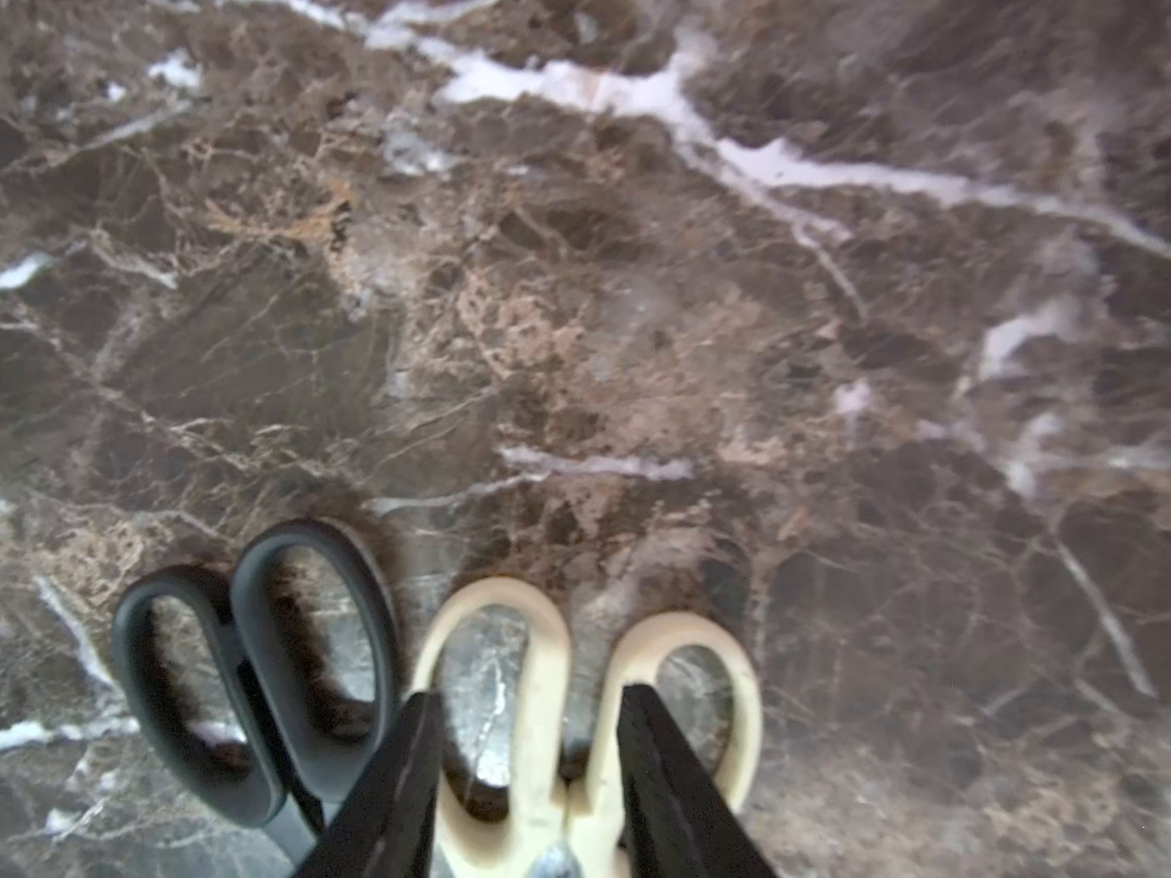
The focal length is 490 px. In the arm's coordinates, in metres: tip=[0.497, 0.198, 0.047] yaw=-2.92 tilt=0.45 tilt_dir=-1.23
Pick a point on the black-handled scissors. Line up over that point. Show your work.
Black-handled scissors: pixel (280, 797)
Where the gripper would land: (528, 668)
Gap right in the image ≈ -0.062 m
Gap up in the image ≈ -0.034 m
Image right, in the arm's axes = (cos(yaw), sin(yaw)) = (cos(-2.92), sin(-2.92)) = (-0.976, -0.220)
Image up, in the arm's axes = (-sin(yaw), cos(yaw)) = (0.220, -0.976)
Move = gap right × image right + gap up × image up = -0.062 × (-0.976, -0.220) + (-0.034) × (0.220, -0.976) = (0.053, 0.047) m
Goal = tip + move = (0.497, 0.198) + (0.053, 0.047) = (0.550, 0.245) m
Length of the move = √(0.053² + 0.047²) = 0.071 m
Lined up already (within 0.02 m)? 0.071 ≥ 0.02, so no
